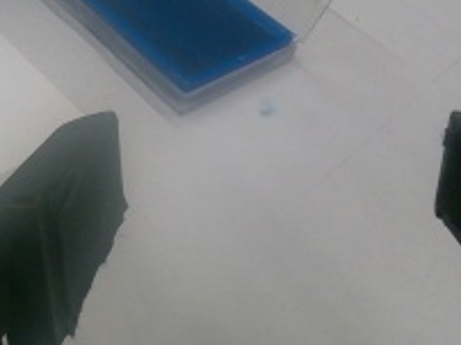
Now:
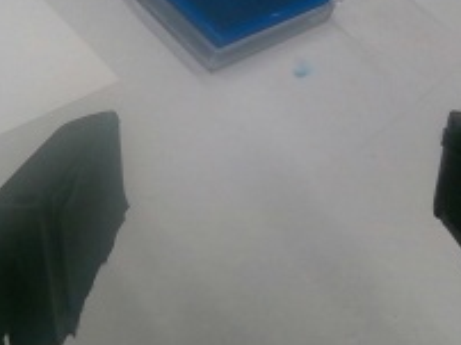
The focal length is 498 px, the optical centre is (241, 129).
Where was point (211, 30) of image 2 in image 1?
[179, 76]
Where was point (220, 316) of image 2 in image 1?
[193, 344]
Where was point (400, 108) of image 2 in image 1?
[361, 139]
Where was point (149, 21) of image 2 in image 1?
[122, 70]
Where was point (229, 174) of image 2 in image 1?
[200, 210]
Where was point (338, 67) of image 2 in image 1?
[302, 104]
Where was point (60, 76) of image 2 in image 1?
[38, 126]
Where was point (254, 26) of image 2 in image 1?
[220, 70]
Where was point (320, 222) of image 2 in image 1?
[287, 251]
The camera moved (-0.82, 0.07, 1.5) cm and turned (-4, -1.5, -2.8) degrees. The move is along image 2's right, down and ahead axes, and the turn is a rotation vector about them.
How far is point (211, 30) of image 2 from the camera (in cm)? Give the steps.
In image 1: (179, 76)
Lens distortion: small
With the camera's turn undone = (179, 76) rotated by (4, 1.5, 2.8) degrees = (195, 38)
Shift in x = 195 - 211 = -16 px
Pixels from centre = 195 - 241 = -46 px
Depth = (focal length × move right - pixels from centre × move ahead) / shift = (498 × (-0.82) - (-46) × 1.5) / (-16) = (-408.36 - (-69)) / (-16) = -339.36 / (-16) = 21.2 cm
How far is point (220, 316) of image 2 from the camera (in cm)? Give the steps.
In image 1: (193, 344)
Lens distortion: small
With the camera's turn undone = (193, 344) rotated by (4, 1.5, 2.8) degrees = (198, 301)
Shift in x = 198 - 220 = -22 px
Pixels from centre = 198 - 241 = -43 px
Depth = (focal length × move right - pixels from centre × move ahead) / shift = (498 × (-0.82) - (-43) × 1.5) / (-22) = (-408.36 - (-64.5)) / (-22) = -343.86 / (-22) = 15.6 cm
